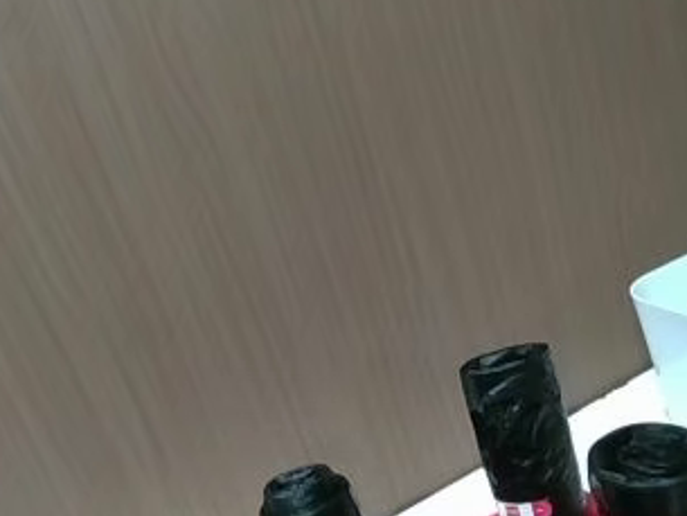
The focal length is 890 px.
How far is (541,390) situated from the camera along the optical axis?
42.2 centimetres

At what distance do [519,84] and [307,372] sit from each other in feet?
0.822

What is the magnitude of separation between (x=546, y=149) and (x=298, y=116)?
192 mm

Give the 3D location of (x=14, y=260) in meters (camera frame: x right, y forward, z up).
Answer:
(-0.187, 0.516, -0.002)

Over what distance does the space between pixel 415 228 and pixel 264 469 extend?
0.633 feet

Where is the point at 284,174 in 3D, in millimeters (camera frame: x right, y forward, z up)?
(-37, 572, 52)

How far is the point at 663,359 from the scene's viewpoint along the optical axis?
570 millimetres

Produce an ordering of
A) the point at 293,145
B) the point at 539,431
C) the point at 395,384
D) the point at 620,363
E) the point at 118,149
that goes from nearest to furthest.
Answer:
the point at 539,431
the point at 118,149
the point at 293,145
the point at 395,384
the point at 620,363

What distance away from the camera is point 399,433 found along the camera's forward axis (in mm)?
633

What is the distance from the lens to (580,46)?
2.114 feet

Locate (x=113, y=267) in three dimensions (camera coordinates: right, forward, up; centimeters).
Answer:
(-13.7, 53.8, -0.6)

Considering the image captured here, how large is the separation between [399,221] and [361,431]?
14.9cm

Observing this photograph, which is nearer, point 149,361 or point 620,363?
point 149,361

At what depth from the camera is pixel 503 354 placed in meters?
0.441

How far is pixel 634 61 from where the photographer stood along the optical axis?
66.5cm

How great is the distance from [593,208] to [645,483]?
0.390 metres

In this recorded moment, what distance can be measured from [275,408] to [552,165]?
0.877 feet

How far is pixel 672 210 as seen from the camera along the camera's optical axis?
70.1 cm

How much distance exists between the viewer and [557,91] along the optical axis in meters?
0.643

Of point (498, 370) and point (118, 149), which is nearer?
point (498, 370)

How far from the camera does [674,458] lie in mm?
318

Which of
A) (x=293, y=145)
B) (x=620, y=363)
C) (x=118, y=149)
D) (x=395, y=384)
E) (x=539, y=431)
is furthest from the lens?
(x=620, y=363)

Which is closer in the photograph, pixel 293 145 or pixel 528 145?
pixel 293 145
